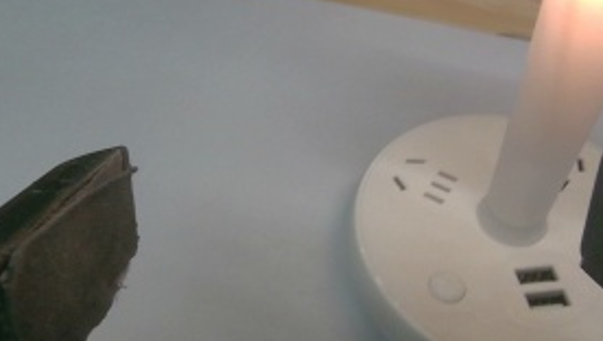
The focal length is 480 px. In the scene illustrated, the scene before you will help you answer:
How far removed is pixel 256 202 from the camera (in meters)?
0.226

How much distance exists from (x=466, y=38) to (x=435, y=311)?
208 millimetres

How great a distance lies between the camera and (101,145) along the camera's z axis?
25.8cm

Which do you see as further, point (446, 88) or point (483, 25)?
point (483, 25)

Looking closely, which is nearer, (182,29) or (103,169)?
(103,169)

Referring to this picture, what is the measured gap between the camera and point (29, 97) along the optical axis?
0.950ft

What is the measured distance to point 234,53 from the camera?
306mm

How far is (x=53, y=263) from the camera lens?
67mm

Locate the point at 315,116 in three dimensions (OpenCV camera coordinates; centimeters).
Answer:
(0.8, -3.0, 26.2)

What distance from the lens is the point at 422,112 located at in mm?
259

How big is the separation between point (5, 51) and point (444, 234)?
0.317 metres

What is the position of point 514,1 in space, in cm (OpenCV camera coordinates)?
(16.4, -13.0, 35.3)

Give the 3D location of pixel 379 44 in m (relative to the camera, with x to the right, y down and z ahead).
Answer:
(0.051, -0.082, 0.303)

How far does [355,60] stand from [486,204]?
0.150 metres

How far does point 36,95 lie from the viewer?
0.956 ft

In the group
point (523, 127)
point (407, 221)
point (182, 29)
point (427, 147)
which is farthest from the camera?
point (182, 29)

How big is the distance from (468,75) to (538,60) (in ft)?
0.533

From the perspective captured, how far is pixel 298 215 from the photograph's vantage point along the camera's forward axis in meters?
0.219

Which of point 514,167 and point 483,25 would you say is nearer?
point 514,167

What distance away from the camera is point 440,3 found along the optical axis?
0.362 metres

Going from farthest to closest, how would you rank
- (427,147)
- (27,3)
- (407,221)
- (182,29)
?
(27,3) → (182,29) → (427,147) → (407,221)

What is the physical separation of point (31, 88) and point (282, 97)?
0.160 metres

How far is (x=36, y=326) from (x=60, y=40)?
32.0cm
